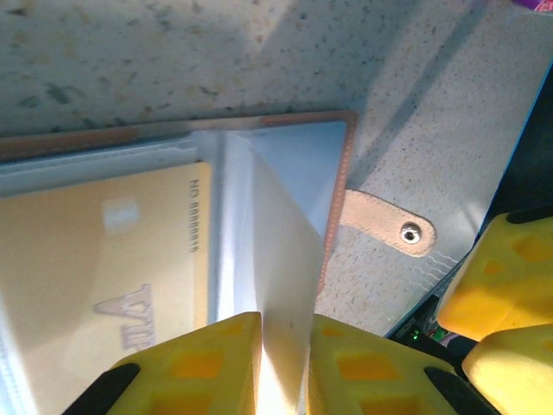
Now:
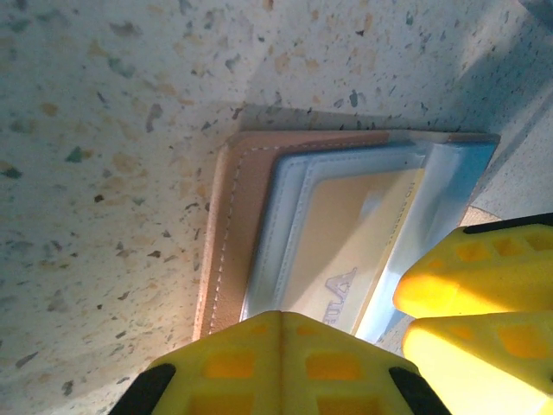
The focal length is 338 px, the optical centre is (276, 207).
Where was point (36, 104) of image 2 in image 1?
out of view
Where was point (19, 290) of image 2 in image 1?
out of view
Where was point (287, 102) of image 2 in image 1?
out of view
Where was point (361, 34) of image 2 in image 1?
[19, 13]
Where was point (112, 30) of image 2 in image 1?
out of view
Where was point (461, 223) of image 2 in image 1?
[342, 209]
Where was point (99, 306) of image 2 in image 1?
out of view
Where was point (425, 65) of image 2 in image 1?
[181, 43]
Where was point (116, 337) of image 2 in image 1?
out of view
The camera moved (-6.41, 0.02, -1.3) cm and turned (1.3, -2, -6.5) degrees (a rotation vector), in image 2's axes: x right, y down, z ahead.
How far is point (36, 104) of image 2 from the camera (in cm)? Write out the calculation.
Same point in image 1: out of view, so can't triangulate
Depth: about 4.7 cm
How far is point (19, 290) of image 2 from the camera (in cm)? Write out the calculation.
Same point in image 1: out of view, so can't triangulate
Depth: about 5.7 cm
